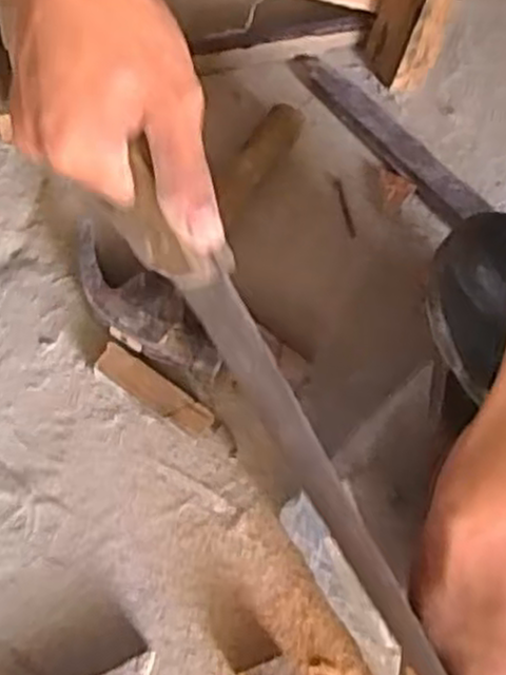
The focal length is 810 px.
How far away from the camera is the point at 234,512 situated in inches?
19.10

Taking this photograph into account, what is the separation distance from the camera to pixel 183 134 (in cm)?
31.6

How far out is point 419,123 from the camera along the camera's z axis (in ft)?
2.089

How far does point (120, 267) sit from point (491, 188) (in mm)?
284

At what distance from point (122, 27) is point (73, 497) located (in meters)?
0.280

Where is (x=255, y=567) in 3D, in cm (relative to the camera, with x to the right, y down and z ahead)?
(0.0, 12.6, 47.4)

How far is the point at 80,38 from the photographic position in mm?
301

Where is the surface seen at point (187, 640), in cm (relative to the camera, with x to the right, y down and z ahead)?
(-3.7, 15.9, 45.3)

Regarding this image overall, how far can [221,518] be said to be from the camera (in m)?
0.483

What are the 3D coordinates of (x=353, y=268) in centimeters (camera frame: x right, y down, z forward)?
(6.8, -4.9, 56.8)

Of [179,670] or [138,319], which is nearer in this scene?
[179,670]

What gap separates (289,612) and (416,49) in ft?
1.309

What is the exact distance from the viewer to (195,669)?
0.448m

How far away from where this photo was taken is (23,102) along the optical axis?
0.319m

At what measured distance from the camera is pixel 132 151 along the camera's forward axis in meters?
0.333

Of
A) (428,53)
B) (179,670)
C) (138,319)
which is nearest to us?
(179,670)

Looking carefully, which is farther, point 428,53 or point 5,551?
point 428,53

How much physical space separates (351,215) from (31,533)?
30.2 cm

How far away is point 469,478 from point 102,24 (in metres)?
0.223

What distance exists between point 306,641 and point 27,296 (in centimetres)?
26.9

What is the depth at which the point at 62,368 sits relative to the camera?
51.1 cm

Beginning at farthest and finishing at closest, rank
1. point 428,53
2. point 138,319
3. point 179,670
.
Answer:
point 428,53
point 138,319
point 179,670
